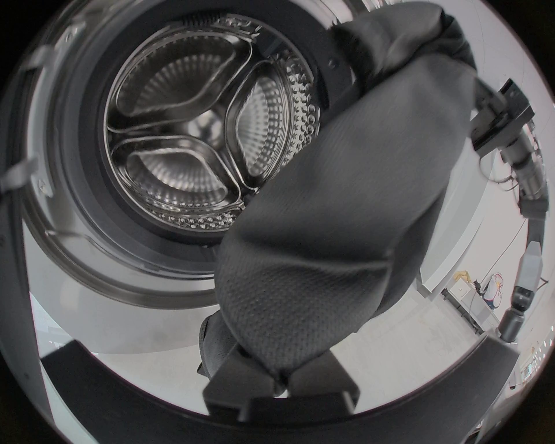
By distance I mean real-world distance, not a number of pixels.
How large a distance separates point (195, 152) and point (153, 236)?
285mm

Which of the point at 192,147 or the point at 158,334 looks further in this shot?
the point at 192,147

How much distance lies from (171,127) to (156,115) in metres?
0.049

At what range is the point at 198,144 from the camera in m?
0.332

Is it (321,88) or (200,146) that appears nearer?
(321,88)

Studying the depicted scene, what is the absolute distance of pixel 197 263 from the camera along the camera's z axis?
18.0 cm

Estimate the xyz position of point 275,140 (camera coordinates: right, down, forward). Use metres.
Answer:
(-0.006, -0.257, 0.438)

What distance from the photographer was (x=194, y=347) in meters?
0.303

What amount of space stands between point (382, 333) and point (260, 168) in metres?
0.978

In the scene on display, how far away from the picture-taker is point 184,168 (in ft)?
1.168

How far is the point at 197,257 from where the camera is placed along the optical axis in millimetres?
186

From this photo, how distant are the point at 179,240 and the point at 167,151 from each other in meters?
0.265

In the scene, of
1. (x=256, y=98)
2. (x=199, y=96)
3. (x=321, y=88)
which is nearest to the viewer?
(x=321, y=88)

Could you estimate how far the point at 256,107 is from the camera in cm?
36.7

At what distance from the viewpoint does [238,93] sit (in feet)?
1.032

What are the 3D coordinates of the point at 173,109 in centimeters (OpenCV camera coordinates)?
(-24.5, -26.4, 25.5)

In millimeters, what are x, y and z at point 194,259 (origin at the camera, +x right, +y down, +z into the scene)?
(-109, 49, 179)

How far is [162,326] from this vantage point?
0.651ft

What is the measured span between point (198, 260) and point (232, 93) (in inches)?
15.97

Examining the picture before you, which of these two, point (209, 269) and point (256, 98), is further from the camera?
point (256, 98)

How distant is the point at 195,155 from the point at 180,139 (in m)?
0.057

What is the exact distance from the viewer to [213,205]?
1.498 feet

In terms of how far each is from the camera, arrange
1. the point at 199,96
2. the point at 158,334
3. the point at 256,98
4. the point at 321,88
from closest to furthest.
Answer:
1. the point at 321,88
2. the point at 158,334
3. the point at 199,96
4. the point at 256,98
